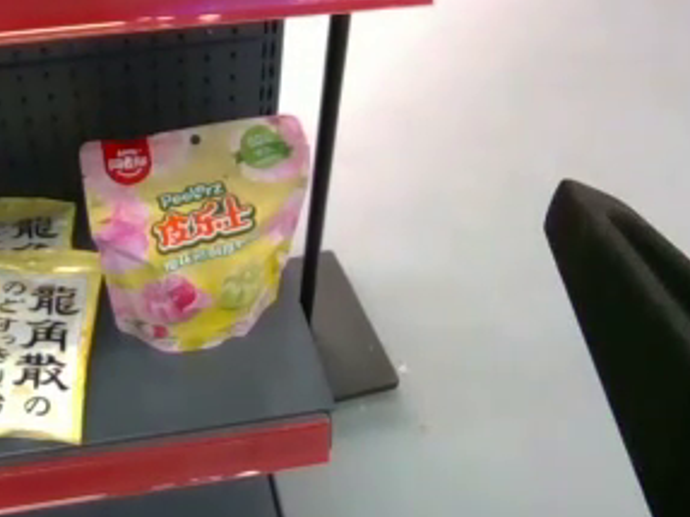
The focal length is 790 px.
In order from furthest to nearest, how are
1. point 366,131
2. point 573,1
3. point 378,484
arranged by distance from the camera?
point 573,1, point 366,131, point 378,484

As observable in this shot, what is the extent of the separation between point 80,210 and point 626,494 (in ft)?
3.090

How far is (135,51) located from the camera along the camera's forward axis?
700mm

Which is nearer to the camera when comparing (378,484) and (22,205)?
(22,205)

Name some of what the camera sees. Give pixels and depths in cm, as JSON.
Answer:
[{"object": "yellow packet", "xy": [15, 345], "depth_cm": 63.2}, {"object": "pink-green pouch", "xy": [188, 234], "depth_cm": 60.9}]

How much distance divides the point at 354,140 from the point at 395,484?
77.0cm

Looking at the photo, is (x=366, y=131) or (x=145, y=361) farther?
(x=366, y=131)

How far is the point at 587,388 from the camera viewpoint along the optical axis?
4.641 feet

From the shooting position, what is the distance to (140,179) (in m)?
0.568

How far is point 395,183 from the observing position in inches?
65.85

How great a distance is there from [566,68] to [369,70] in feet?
1.503

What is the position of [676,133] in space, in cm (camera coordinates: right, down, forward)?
(70.2, -27.3, 189.8)

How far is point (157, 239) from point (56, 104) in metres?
0.209

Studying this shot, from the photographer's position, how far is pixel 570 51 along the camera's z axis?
2.017m

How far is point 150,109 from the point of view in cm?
74.5

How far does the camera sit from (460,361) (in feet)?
4.618

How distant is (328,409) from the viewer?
67.7 centimetres

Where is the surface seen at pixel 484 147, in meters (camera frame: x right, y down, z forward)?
(0.288, -0.234, 1.778)
